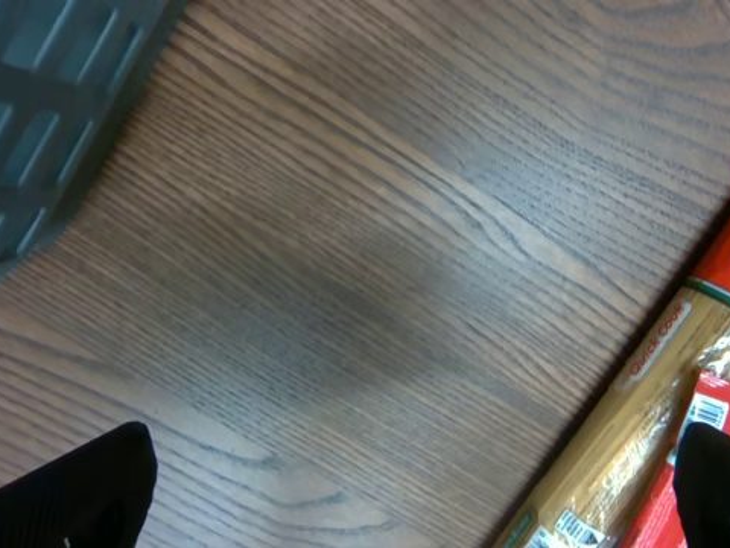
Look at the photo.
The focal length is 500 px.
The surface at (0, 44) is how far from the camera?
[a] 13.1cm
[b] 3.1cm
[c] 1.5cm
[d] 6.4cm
[a] 13.1cm
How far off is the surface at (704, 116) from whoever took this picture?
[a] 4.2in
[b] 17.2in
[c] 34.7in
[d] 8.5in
[d] 8.5in
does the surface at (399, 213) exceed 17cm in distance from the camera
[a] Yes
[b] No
[a] Yes
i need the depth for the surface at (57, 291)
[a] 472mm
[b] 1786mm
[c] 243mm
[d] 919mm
[c] 243mm
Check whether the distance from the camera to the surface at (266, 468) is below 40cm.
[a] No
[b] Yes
[b] Yes
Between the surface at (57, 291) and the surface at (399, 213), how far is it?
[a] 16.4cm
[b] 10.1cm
[a] 16.4cm
